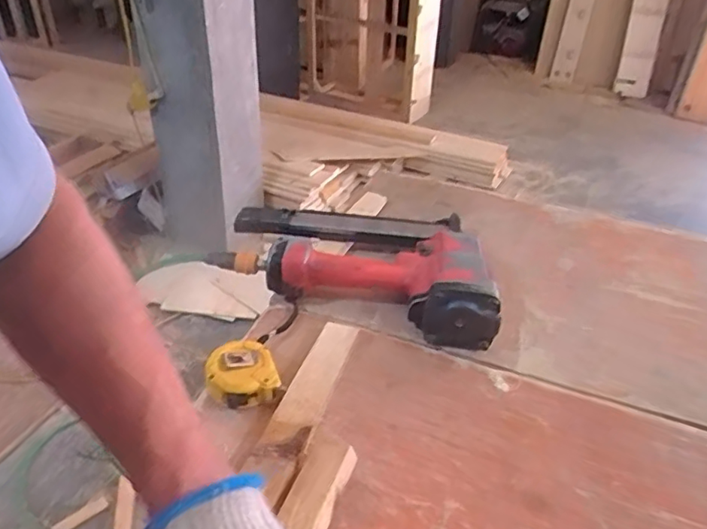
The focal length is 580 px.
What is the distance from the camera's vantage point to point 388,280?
67.5 centimetres

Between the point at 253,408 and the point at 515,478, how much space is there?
24.3 cm

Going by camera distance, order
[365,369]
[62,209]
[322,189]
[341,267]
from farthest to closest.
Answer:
[322,189] → [341,267] → [365,369] → [62,209]

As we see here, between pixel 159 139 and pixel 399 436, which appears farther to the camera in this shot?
pixel 159 139

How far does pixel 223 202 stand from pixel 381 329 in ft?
5.064

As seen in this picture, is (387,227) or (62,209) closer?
(62,209)

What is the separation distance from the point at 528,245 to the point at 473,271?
7.78 inches

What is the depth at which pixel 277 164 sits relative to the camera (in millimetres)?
2280

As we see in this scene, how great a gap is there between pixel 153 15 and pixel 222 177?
1.834 feet

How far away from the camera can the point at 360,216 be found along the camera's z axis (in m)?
0.785

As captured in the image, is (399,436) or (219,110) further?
(219,110)

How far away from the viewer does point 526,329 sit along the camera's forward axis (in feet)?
2.186

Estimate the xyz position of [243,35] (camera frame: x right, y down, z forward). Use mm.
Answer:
(-391, -813, 2061)

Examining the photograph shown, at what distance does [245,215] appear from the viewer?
2.608 ft

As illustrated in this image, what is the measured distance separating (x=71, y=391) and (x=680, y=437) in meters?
0.526

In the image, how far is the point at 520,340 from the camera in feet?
2.129

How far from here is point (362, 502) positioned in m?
0.476

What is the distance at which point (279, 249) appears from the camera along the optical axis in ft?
2.197

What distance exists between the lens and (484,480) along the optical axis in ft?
1.646

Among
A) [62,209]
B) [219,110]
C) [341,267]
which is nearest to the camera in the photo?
[62,209]

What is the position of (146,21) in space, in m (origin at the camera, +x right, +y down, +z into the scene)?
(-0.637, -0.748, 1.784)

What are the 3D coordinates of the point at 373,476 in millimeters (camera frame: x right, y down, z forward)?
(17, 182, 498)

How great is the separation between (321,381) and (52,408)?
1.202 metres
